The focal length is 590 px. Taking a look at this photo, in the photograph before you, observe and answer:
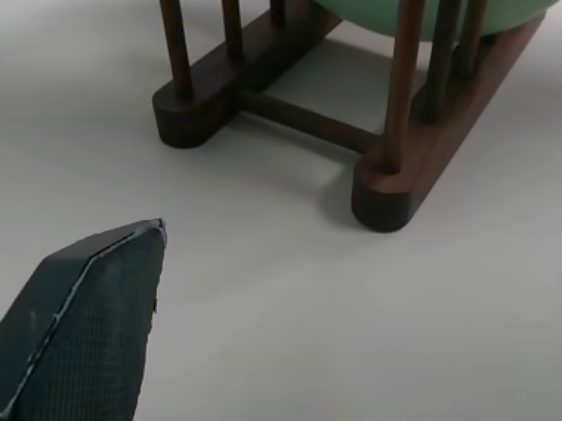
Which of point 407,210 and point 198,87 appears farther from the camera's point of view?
point 198,87

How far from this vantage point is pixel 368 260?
19.9 centimetres

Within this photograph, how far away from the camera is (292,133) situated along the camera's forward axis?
25.3 cm

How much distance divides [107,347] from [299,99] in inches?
8.23

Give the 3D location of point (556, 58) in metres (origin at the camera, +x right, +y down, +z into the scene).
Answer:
(0.144, -0.080, 0.295)

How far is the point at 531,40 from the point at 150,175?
21.6 centimetres

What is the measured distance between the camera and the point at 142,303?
0.301 feet

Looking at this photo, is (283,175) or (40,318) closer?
(40,318)

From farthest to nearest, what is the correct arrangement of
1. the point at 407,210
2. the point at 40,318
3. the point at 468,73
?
the point at 468,73, the point at 407,210, the point at 40,318

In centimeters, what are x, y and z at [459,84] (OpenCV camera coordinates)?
(7.7, -5.4, 24.7)

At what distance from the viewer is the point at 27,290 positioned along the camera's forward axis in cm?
7.1

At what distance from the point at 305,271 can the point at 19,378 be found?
0.463ft

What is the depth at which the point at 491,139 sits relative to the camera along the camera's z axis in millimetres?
248

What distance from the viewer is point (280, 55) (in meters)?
0.280

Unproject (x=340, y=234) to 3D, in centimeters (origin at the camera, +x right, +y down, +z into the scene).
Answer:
(2.1, 0.9, 20.9)

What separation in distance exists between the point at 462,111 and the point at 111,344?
0.193 m

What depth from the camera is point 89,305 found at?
73 millimetres

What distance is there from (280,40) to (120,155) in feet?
0.315

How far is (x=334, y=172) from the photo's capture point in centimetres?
23.4

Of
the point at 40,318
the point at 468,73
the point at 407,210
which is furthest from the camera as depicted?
the point at 468,73

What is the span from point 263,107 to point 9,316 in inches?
7.53

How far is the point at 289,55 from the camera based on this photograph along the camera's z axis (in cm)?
28.8
